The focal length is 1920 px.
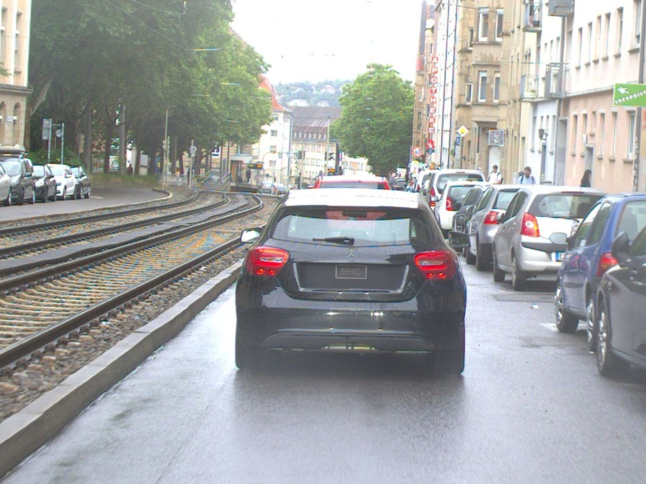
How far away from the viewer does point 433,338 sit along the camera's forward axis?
1389cm

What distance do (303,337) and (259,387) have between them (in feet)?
1.57

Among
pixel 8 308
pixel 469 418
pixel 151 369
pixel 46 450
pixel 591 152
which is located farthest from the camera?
pixel 591 152

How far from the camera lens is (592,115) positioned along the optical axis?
2384 inches

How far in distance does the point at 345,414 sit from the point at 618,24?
1763 inches

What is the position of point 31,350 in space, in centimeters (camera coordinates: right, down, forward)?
(-250, 92, 1655)

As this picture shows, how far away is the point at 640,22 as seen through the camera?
167ft

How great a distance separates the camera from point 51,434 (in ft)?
34.9

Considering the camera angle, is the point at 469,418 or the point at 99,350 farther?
the point at 99,350

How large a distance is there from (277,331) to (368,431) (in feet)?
8.06

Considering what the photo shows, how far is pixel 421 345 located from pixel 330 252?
3.07 ft

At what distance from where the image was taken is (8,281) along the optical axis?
2412 centimetres

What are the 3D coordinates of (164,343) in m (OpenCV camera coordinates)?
(-1.31, 0.83, 15.88)

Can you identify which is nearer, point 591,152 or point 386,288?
point 386,288

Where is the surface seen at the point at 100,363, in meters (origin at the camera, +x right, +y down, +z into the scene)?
(-1.71, 0.92, 14.78)

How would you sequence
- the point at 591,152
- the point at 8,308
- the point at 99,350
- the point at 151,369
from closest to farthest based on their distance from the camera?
the point at 151,369 < the point at 99,350 < the point at 8,308 < the point at 591,152

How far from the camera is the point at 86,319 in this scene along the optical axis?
19827 millimetres

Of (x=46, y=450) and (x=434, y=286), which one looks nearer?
(x=46, y=450)

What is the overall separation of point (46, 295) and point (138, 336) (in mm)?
5830

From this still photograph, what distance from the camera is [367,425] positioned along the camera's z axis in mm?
11743

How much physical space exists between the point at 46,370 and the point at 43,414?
11.5 feet

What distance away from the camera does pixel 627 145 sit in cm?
5113

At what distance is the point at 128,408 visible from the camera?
12.5m
